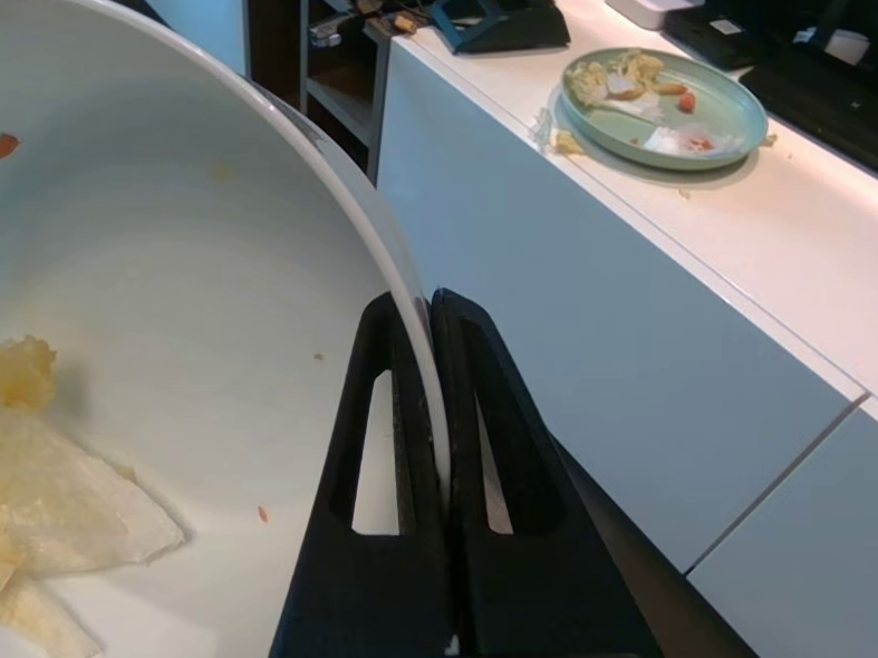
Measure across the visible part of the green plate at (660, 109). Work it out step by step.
Real size ≈ 19.7 cm
Opposite edges: (562, 72), (757, 147)
Apparent size = √((757 − 562)² + (147 − 72)²) = 209 px
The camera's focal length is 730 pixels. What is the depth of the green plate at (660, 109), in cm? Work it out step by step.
Distance = focal length × real size / apparent size = 730 × 19.7 / 209 = 68.8 cm
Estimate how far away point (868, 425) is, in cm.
50.7
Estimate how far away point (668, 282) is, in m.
0.602
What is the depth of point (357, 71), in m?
1.011
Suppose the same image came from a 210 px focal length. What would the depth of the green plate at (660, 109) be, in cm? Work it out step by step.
Distance = focal length × real size / apparent size = 210 × 19.7 / 209 = 19.8 cm
